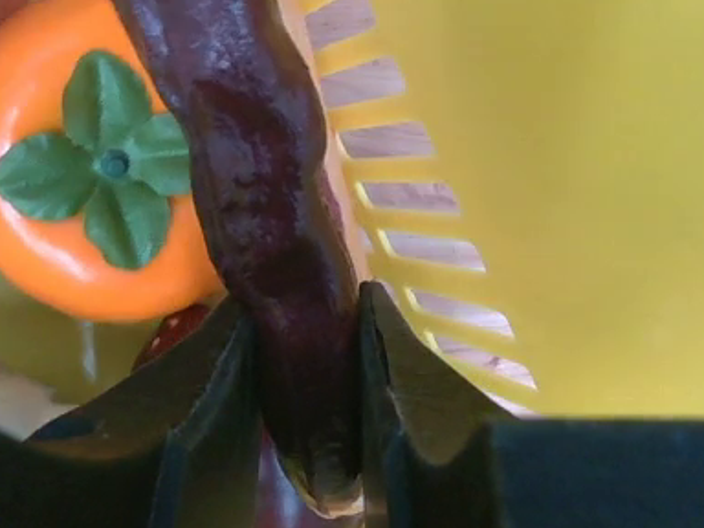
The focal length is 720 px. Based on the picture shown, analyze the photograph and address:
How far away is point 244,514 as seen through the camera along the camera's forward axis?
12.3cm

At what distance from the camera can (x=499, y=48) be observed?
0.389 feet

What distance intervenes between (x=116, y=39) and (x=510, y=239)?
0.100 meters

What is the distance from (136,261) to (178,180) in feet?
0.072

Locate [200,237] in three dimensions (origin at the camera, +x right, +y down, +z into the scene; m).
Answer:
(-0.038, -0.007, 0.177)

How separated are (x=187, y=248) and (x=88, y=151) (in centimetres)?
3.3

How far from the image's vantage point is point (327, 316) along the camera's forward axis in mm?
116

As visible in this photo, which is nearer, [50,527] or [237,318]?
[50,527]

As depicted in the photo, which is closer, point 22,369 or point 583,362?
point 583,362

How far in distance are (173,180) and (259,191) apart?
0.076m

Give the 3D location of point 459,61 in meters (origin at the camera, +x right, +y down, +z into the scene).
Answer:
(0.020, -0.037, 0.129)

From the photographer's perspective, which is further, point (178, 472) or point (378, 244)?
point (378, 244)

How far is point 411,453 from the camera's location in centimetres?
6.4

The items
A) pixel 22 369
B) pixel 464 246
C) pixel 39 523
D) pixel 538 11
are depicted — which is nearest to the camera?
pixel 39 523

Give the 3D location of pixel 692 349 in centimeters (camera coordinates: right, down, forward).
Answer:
(5.7, 1.4, 12.1)

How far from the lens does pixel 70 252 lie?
169mm

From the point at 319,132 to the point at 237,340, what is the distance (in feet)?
0.112

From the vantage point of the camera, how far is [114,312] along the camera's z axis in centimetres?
17.9

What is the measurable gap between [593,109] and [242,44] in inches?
2.19

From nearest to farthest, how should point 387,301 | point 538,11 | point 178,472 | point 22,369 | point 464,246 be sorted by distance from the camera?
point 178,472
point 538,11
point 387,301
point 464,246
point 22,369

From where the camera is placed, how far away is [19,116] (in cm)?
16.0

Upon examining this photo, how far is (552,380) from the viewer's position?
6.46 inches

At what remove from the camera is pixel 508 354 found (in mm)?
175
